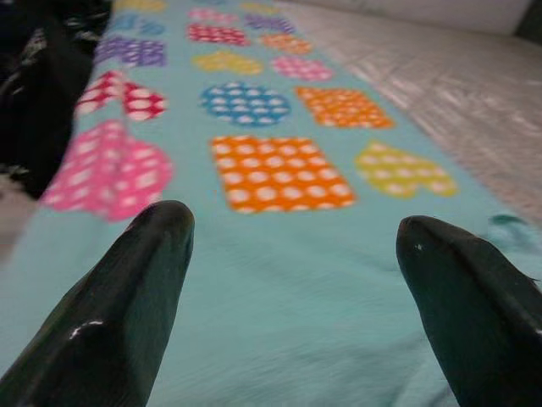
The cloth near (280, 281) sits 27 centimetres from the camera.
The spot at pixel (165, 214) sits 9 centimetres from the camera.
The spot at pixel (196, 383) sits 20 centimetres from the camera.
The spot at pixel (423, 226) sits 9 centimetres from the camera.
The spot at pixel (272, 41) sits 80 centimetres from the camera.
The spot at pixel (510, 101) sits 79 centimetres from the camera.
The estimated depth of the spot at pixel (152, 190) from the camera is 32 centimetres.
